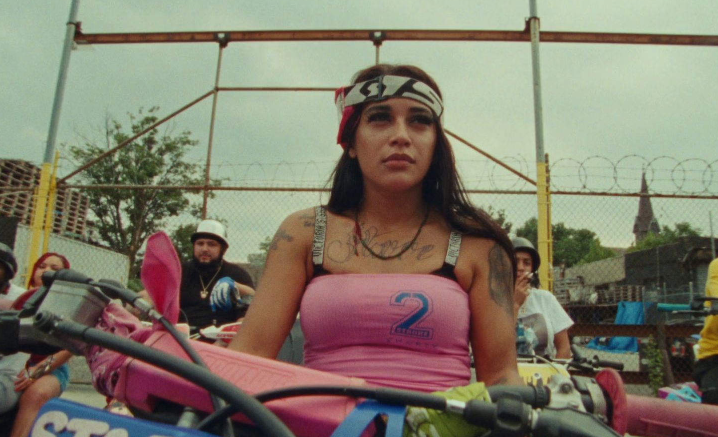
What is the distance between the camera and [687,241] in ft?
97.8

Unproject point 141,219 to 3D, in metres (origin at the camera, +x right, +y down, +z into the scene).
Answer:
(-10.64, 0.04, 27.28)

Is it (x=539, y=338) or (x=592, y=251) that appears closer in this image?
(x=539, y=338)

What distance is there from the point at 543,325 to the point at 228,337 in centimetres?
261

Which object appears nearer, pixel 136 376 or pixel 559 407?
pixel 559 407

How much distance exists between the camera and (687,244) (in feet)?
96.5

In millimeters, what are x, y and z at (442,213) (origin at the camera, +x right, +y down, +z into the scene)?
(278, -15, 1827)

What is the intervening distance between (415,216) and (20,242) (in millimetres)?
12627

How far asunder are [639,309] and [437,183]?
2207 centimetres

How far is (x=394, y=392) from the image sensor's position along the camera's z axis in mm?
749

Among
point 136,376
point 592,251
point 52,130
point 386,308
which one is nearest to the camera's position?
point 136,376

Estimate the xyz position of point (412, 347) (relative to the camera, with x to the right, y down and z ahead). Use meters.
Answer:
(0.14, 0.33, 1.42)

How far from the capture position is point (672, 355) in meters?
7.51

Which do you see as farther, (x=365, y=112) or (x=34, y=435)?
(x=365, y=112)

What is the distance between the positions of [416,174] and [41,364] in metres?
3.21

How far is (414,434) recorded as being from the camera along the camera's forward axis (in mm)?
752

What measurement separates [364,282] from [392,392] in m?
0.74

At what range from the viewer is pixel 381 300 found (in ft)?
4.68

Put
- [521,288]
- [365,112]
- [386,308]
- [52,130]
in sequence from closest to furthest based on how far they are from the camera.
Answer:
[386,308] < [365,112] < [521,288] < [52,130]

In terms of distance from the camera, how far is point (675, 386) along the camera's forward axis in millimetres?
4613

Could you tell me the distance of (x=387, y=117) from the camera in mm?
1683

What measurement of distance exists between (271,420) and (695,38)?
789 cm

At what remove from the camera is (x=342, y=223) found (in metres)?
1.79
